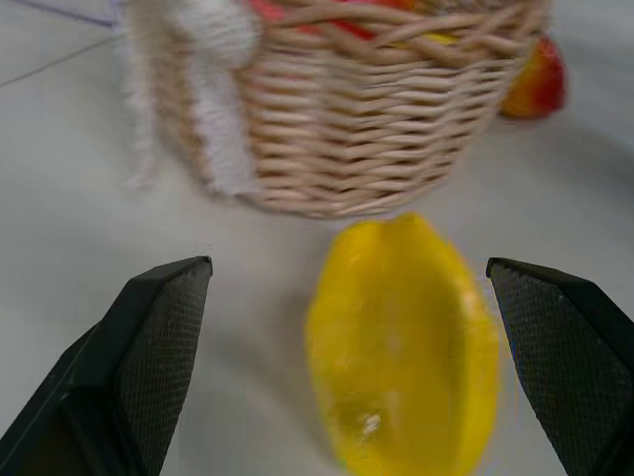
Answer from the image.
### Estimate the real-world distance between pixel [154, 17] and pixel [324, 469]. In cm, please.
16.5

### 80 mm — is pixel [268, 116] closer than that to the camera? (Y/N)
N

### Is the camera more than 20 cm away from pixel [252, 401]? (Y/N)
N

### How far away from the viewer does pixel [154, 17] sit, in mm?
140

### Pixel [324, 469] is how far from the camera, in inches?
5.5

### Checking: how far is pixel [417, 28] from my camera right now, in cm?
13.7

